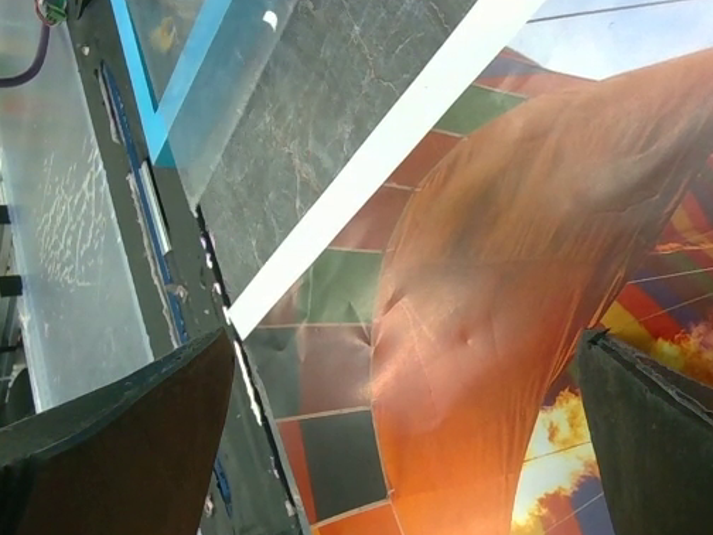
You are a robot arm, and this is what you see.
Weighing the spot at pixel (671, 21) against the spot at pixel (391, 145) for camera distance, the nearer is the spot at pixel (671, 21).
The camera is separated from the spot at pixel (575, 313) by 0.152 m.
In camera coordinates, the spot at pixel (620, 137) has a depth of 0.139 m.
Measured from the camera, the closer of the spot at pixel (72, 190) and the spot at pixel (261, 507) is the spot at pixel (261, 507).
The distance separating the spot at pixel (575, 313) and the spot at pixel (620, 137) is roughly 0.045 m.
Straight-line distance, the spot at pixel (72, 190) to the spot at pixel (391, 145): 0.440 m.
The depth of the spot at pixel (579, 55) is 0.146 m.
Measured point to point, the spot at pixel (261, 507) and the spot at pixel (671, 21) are 0.280 m apart.
